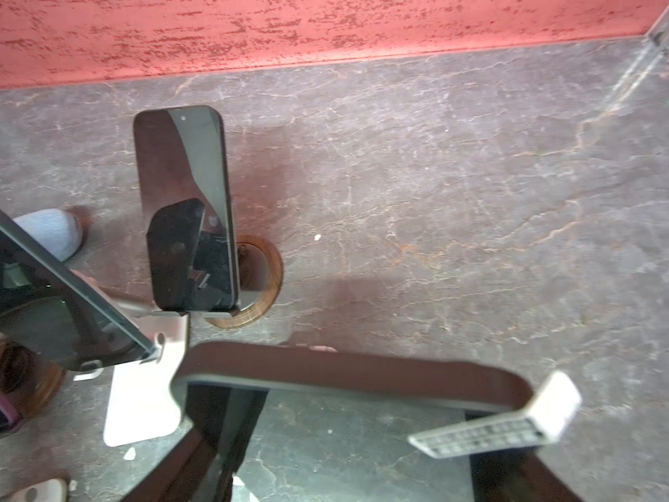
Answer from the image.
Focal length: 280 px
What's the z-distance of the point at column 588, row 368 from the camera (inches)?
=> 9.0 in, roughly.
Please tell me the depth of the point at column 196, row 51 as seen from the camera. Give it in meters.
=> Its depth is about 0.458 m.
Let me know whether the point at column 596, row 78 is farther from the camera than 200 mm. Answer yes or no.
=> Yes.
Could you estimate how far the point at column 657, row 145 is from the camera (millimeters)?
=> Approximately 301 mm.
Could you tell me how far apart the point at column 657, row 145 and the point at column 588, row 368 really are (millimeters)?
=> Best guess: 263 mm.
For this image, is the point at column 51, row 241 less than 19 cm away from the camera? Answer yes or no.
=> No.
